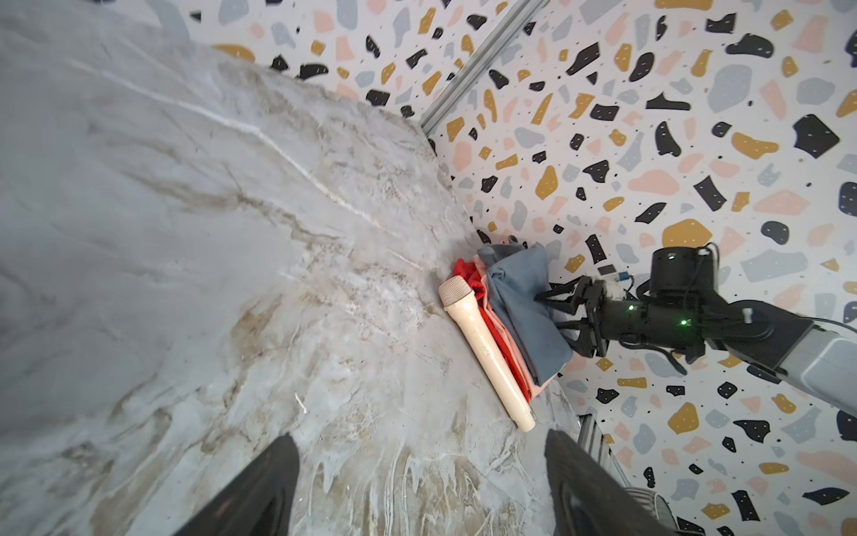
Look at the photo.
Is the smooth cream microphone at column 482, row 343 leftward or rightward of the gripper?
Right, judging by the image.

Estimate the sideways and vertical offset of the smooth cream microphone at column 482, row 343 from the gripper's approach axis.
Shift 89 mm to the right and 179 mm down.

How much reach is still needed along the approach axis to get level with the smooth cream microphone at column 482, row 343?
That'd be 282 mm.

